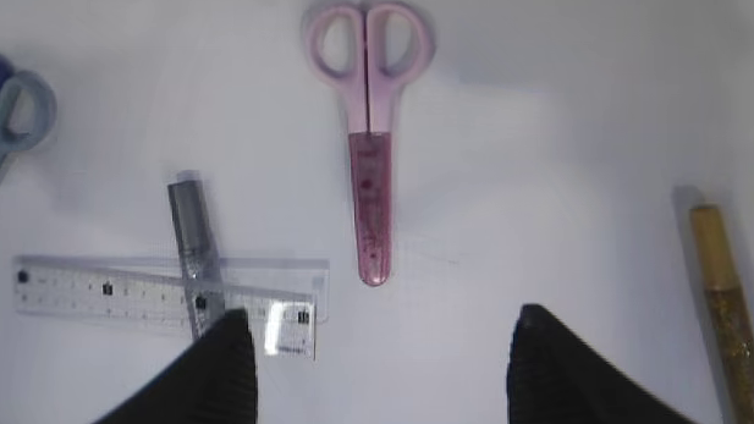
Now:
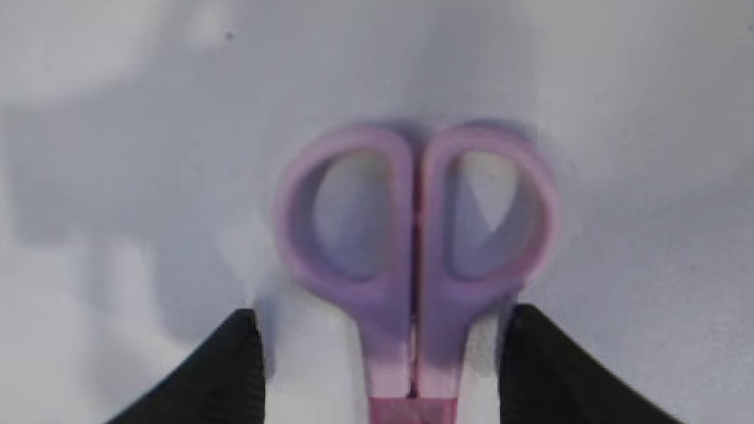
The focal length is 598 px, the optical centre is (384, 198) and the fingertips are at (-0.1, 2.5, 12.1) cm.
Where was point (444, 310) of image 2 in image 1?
[381, 87]
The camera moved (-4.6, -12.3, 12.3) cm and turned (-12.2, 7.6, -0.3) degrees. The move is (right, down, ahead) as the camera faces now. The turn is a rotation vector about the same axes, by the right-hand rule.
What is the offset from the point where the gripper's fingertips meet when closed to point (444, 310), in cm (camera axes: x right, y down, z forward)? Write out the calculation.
Match in image 1: (381, 87)
Lens distortion: small
Without the rotation = (381, 87) rotated by (12.2, -7.6, 0.3) degrees = (299, -55)
Parallax in y = -55 − 310 = -365 px
Pixels from centre = -55 − 198 = -253 px
Depth = (focal length × move down − pixels from centre × move ahead) / parallax = (598 × (-12.3) − (-253) × 12.3) / (-365) = (-7355.4 − (-3111.9)) / (-365) = -4243.5 / (-365) = 11.6 cm
Right of the camera = (x − centre x) × depth / focal length = (444 − 384) × 11.6 / 598 = 1.2 cm
Down from the camera = (y − centre y) × depth / focal length = (310 − 198) × 11.6 / 598 = 2.2 cm
Offset = (right, down, depth) − fingertips = (1.2, 2.2, 11.6) − (-0.1, 2.5, 12.1) = (1.3, -0.3, -0.5) cm
If I closed now, would that point be between the fingertips? yes
